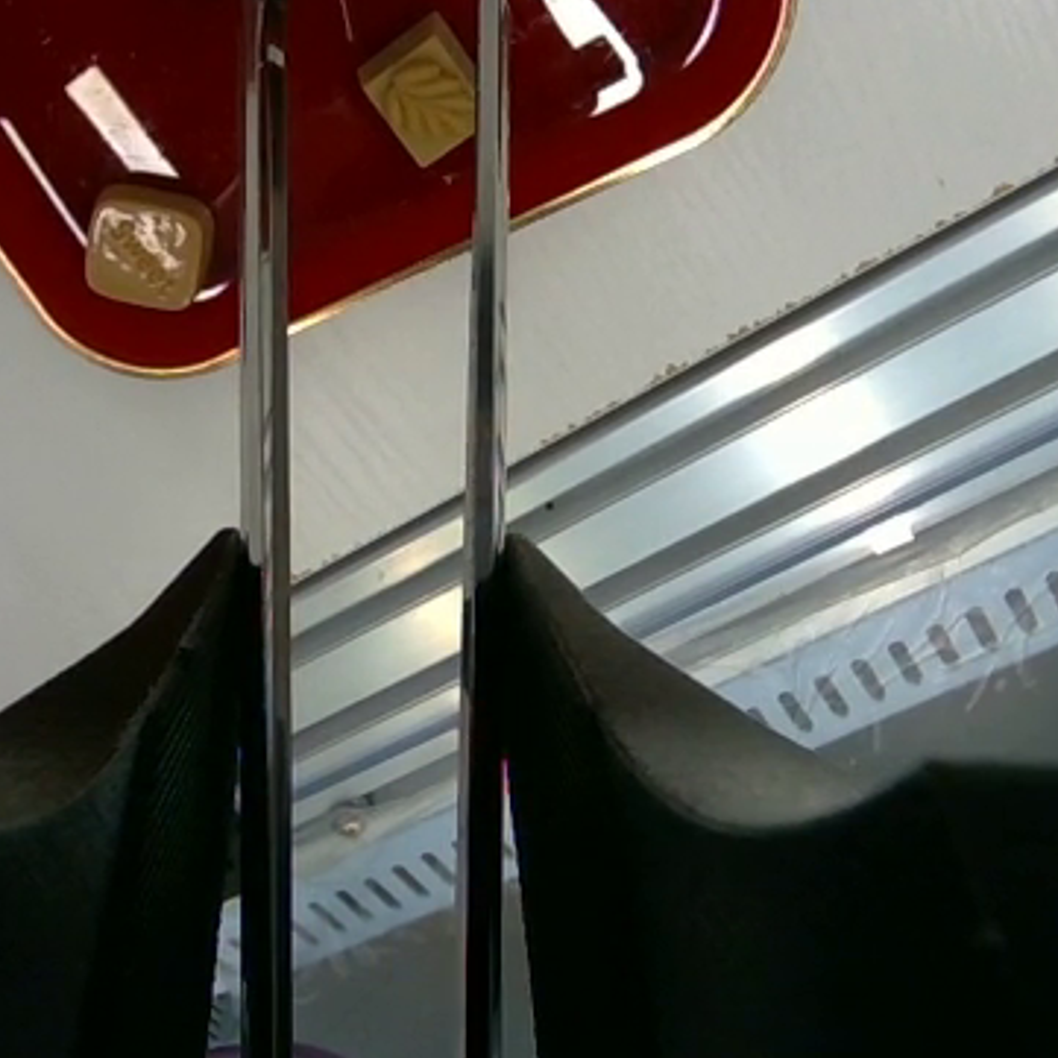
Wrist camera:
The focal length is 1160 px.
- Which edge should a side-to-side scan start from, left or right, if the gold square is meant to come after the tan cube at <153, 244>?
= left
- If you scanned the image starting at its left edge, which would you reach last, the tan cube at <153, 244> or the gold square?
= the gold square
